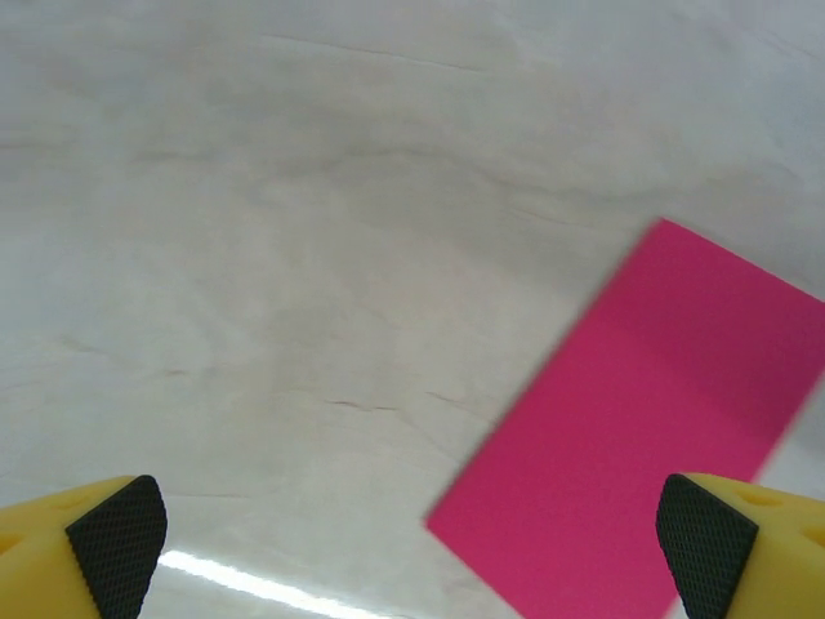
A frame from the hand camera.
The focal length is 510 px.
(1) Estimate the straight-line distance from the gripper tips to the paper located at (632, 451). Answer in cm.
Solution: approximately 18.5 cm
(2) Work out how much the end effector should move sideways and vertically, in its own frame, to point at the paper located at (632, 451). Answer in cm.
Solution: right by 10.8 cm; down by 9.3 cm
